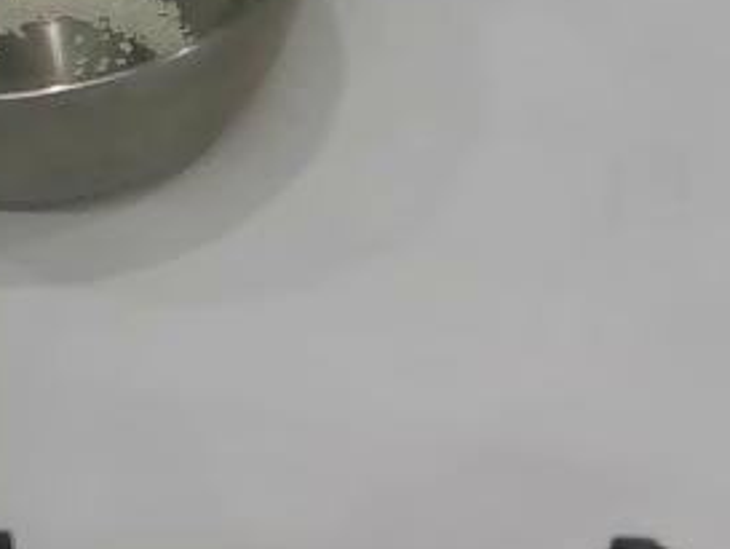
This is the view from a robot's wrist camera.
whether the spot at pixel (33, 97) is farther from the viewer than the spot at pixel (669, 111)
Reply YES or NO.
NO.
Camera-wise, the spot at pixel (161, 419) or the spot at pixel (6, 81), which is closer?
spot at pixel (161, 419)
Which one is more distant from the lens: the spot at pixel (461, 491) or the spot at pixel (46, 218)?
spot at pixel (46, 218)
Distance of the spot at pixel (533, 159) from the lens, in m? Number only.
0.471
how far away is the spot at pixel (33, 97) from the spot at pixel (669, 111)
Answer in m. Number only.
0.223
